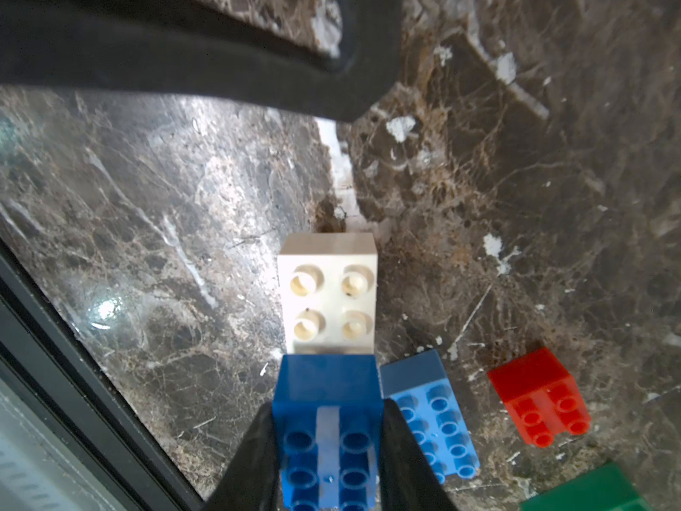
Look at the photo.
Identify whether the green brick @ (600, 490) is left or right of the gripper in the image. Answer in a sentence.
In the photo, the green brick @ (600, 490) is found to the right of the gripper.
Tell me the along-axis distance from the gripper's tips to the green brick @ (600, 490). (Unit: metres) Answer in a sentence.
The axial distance from the jaws to the green brick @ (600, 490) is 0.033m.
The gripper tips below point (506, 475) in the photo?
No.
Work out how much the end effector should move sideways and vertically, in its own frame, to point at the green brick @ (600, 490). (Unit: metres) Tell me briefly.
The gripper should go 0.163m right and 0.107m down.
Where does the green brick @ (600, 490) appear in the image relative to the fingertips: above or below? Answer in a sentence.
In the image, the green brick @ (600, 490) is below the fingertips.
